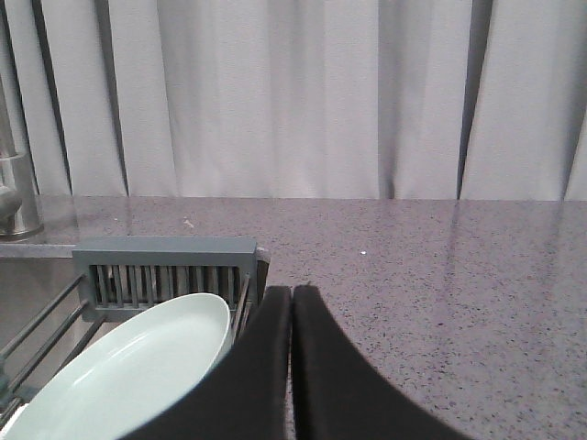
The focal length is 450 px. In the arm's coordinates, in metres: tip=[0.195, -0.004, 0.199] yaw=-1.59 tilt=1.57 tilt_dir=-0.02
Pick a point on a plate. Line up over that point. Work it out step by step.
Plate: pixel (119, 377)
Spot straight below the gripper: below the picture
Gap right in the picture ≈ -0.137 m
Gap up in the picture ≈ 0.187 m
Picture right, in the arm's axes = (cos(yaw), sin(yaw)) = (cos(-1.59), sin(-1.59)) = (-0.019, -1.000)
Picture up, in the arm's axes = (-sin(yaw), cos(yaw)) = (1.000, -0.019)
Move = gap right × picture right + gap up × picture up = -0.137 × (-0.019, -1.000) + 0.187 × (1.000, -0.019) = (0.190, 0.133) m
New position = tip + move = (0.195, -0.004) + (0.190, 0.133) = (0.385, 0.129) m
Distance to move = √(0.190² + 0.133²) = 0.232 m
Lined up before the move (within 0.02 m)? 0.232 ≥ 0.02, so no
